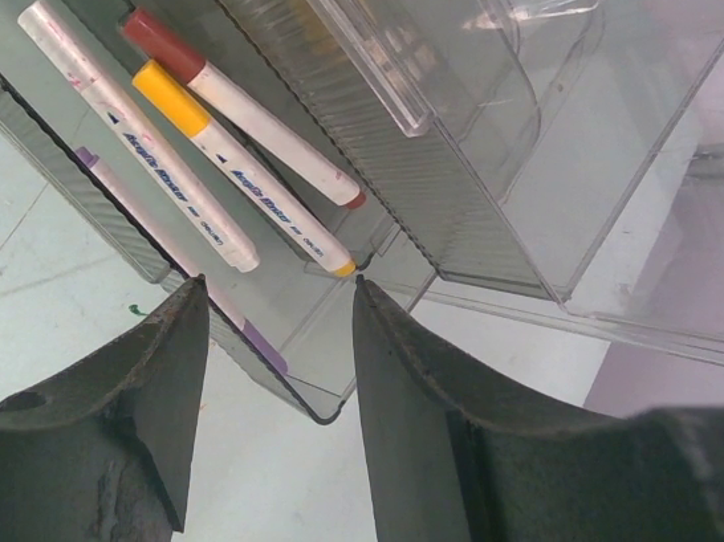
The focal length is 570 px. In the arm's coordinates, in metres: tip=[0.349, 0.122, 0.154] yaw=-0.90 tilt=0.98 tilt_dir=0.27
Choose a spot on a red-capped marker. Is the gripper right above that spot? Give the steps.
Red-capped marker: at (184, 64)
Going straight down, the gripper lands at: (130, 254)
Offset right in the image ~ 0.001 m
Offset up in the image ~ 0.075 m
Image right, in the arm's axes = (cos(yaw), sin(yaw)) = (cos(-0.90), sin(-0.90)) = (0.622, -0.783)
Image up, in the arm's axes = (-sin(yaw), cos(yaw)) = (0.783, 0.622)
Move = offset right * image right + offset up * image up = 0.001 * (0.622, -0.783) + 0.075 * (0.783, 0.622) = (0.059, 0.046) m
Target = tip + move = (0.349, 0.122) + (0.059, 0.046) = (0.408, 0.168) m
Distance to move = sqrt(0.059**2 + 0.046**2) = 0.075 m
Lined up (within 0.02 m)? 0.075 >= 0.02, so no
